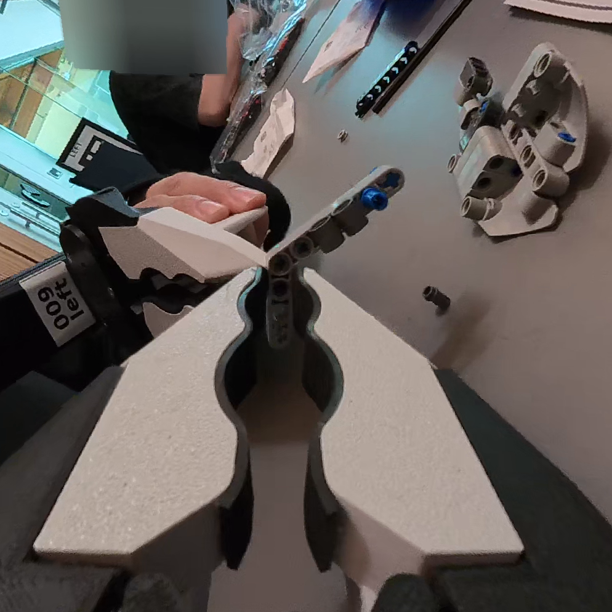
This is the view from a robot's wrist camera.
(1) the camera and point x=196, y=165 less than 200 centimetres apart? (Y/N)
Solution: Y
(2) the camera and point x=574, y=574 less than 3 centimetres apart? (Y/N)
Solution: N
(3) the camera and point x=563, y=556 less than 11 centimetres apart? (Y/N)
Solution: Y
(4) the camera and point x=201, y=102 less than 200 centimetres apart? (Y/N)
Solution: Y
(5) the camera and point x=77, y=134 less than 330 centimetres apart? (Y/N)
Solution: Y
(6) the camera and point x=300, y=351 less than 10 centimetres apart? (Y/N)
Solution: N
